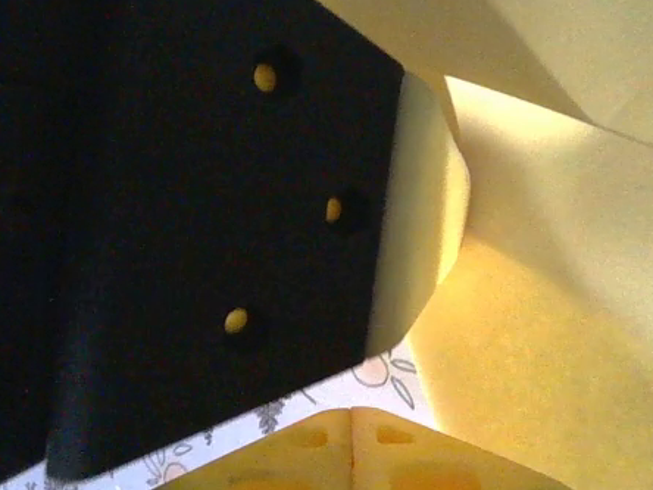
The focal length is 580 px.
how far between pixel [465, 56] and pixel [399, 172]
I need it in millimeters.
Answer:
43 mm
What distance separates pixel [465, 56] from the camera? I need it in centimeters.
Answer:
10.0 cm
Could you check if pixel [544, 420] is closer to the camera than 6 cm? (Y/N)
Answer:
N
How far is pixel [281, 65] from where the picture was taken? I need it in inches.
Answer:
2.4 in
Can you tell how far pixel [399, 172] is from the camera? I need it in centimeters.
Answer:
6.9 cm
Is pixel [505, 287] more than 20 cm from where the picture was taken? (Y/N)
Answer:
N
